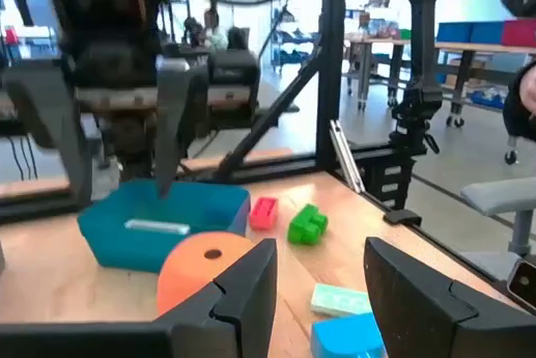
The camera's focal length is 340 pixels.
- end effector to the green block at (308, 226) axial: 12.3 inches
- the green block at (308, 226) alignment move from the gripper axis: right 0.7 inches; down 5.7 inches
